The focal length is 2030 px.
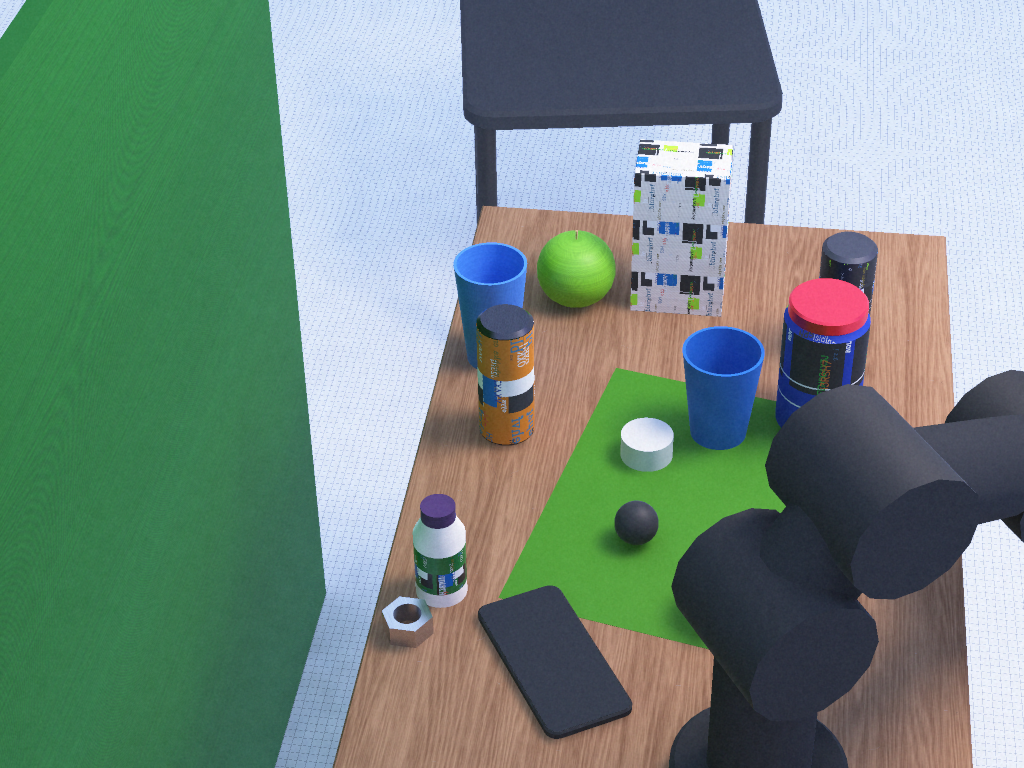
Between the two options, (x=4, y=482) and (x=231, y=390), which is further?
(x=231, y=390)

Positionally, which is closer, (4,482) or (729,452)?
(4,482)

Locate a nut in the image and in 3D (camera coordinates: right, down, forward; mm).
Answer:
(407, 613), at (-90, 197, 1744)

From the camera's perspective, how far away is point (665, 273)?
205.9 cm

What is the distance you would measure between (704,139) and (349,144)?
622mm

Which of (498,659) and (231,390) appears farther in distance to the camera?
(231,390)

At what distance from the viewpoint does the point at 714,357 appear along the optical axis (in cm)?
192.3

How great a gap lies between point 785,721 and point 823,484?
0.645 ft

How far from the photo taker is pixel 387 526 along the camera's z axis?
2785 millimetres

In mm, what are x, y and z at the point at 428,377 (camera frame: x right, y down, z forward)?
(-125, -10, 3040)

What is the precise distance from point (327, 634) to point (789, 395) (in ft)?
3.06

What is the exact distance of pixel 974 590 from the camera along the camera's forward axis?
267.4cm

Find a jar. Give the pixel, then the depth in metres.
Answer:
[821, 342], 1.844 metres

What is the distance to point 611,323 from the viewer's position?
2.08 meters

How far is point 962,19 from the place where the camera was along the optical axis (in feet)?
12.73

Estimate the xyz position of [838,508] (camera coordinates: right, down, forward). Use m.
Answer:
(0.224, 0.085, 1.391)

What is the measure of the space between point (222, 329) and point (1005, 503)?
2.785 ft

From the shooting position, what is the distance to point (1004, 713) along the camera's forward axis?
2505mm

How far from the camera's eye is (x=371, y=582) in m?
2.70
